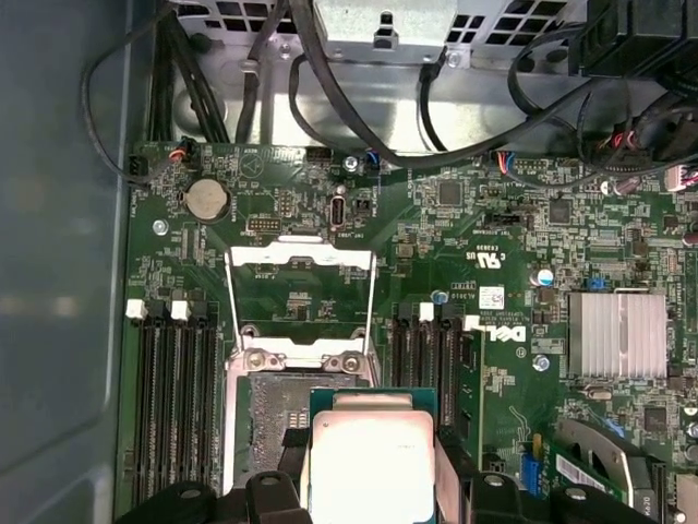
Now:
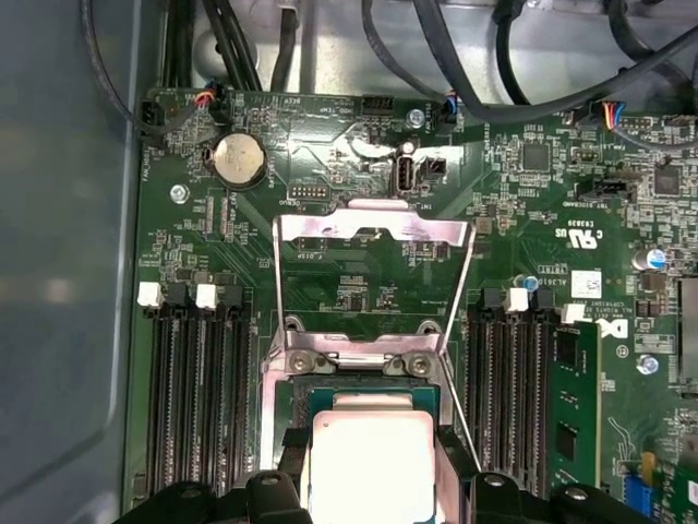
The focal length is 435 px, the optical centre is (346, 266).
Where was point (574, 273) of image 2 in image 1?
[481, 288]
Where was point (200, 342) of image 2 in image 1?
[176, 345]
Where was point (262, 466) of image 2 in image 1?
[226, 445]
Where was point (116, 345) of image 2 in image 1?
[110, 348]
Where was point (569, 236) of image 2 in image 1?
[478, 258]
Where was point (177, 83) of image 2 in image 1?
[159, 135]
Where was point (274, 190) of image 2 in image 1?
[236, 223]
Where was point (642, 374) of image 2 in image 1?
[537, 371]
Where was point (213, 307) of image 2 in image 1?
[185, 318]
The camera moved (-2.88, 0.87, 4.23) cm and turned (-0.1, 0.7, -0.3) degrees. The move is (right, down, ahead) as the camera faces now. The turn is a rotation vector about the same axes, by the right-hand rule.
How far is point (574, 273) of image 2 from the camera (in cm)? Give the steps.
In image 1: (481, 288)
Lens distortion: small
Corrected for the turn = (481, 288) rotated by (0.1, -0.7, 0.3) degrees = (475, 288)
Disparity in x = 475 - 574 = -99 px
Pixels from centre = 475 - 346 = 129 px
Depth = (focal length * move right - pixels from centre * move ahead) / disparity = (435 * (-2.88) - 129 * 4.23) / (-99) = (-1252.8 - 545.67) / (-99) = -1798.47 / (-99) = 18.2 cm
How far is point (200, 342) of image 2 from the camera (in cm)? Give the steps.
In image 1: (176, 345)
Lens distortion: small
Corrected for the turn = (176, 345) rotated by (0.1, -0.7, 0.3) degrees = (169, 344)
Disparity in x = 169 - 200 = -31 px
Pixels from centre = 169 - 346 = -177 px
Depth = (focal length * move right - pixels from centre * move ahead) / disparity = (435 * (-2.88) - (-177) * 4.23) / (-31) = (-1252.8 - (-748.71)) / (-31) = -504.09 / (-31) = 16.3 cm
